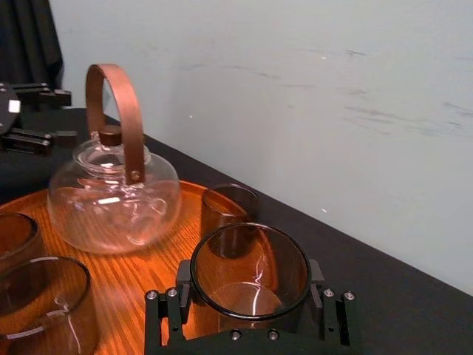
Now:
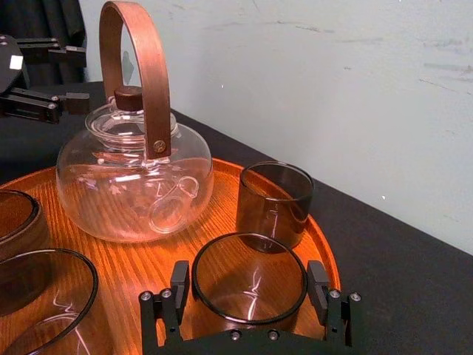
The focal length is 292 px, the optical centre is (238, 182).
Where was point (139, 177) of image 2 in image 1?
[118, 199]
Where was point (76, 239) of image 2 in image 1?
[64, 251]
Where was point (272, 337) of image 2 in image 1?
on the gripper
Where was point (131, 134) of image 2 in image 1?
[112, 165]
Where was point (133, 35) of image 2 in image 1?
[114, 91]
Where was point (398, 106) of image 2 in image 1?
[330, 137]
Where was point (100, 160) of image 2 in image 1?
[86, 187]
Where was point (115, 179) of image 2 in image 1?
[98, 201]
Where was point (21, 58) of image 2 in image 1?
[18, 102]
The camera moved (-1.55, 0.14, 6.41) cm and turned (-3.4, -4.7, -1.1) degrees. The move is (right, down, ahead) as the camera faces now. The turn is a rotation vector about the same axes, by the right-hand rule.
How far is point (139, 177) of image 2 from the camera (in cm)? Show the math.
Same point in image 1: (118, 199)
Lens distortion: small
Without the rotation = (118, 199) rotated by (3.4, 4.7, 1.1) degrees = (145, 179)
Disparity in x = 145 - 139 = 6 px, too small to triangulate
Depth by eye ≈ 22.7 cm
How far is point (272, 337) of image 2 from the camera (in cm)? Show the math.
Same point in image 1: it moves with the camera, so can't triangulate
Depth by eye ≈ 12.2 cm
